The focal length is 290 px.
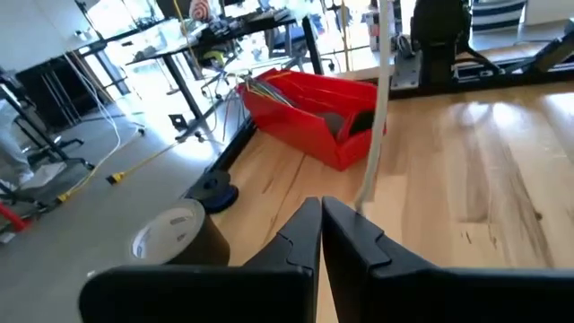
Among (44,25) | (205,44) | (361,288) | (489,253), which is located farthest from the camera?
(44,25)

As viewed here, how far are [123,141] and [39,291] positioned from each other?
83.63 inches

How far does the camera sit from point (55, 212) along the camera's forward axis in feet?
8.385

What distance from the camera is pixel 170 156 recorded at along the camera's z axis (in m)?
2.817

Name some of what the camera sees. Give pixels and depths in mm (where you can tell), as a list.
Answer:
- white cord (377, 117)
- red bin (308, 113)
- grey tape roll (175, 235): 363 mm
- small black disc (213, 187): 479 mm

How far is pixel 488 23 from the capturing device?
2374mm

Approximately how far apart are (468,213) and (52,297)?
220.9 centimetres

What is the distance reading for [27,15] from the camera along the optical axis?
3203 millimetres

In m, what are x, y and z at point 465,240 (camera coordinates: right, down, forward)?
(0.186, 0.081, 0.306)

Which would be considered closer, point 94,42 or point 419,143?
point 419,143

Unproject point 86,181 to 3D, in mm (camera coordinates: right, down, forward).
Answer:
(-2054, 174, 2901)

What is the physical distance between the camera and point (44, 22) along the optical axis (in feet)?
10.855

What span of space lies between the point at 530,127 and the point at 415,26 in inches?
9.16

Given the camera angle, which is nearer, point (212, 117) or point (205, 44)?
point (205, 44)

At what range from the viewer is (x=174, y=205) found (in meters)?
0.397

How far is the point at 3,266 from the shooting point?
207.2 centimetres

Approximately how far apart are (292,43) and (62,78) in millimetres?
3158

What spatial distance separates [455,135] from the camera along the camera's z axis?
0.447 meters
